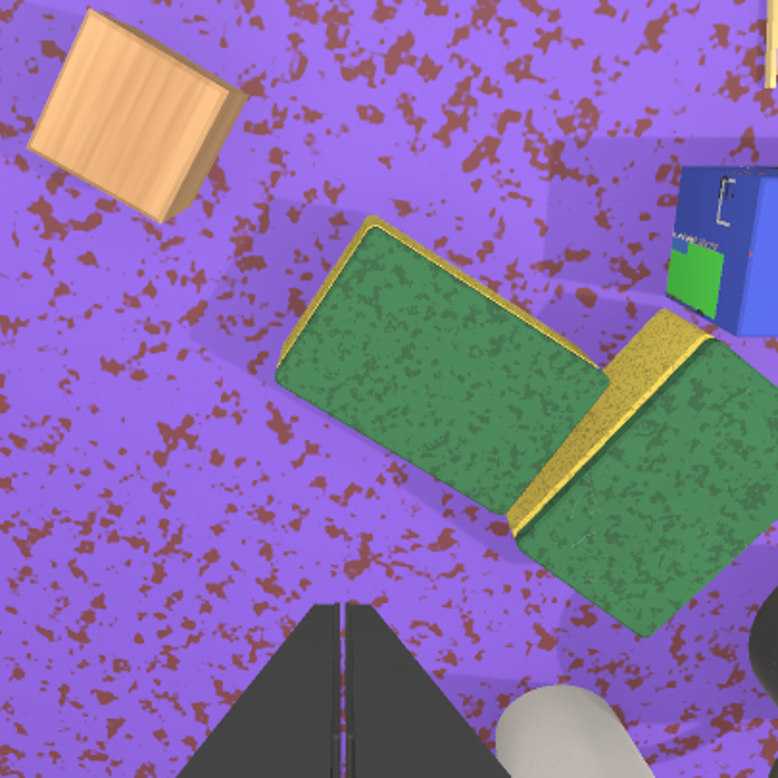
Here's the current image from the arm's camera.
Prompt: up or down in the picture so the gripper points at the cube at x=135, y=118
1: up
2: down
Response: 1

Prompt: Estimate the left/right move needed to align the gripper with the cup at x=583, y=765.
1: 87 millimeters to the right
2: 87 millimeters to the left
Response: 1

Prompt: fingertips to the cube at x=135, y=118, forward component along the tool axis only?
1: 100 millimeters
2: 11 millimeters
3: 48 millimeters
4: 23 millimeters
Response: 1

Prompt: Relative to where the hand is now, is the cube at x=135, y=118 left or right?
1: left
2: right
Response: 1

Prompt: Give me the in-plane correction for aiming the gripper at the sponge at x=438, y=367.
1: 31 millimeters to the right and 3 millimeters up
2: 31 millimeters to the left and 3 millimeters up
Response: 1

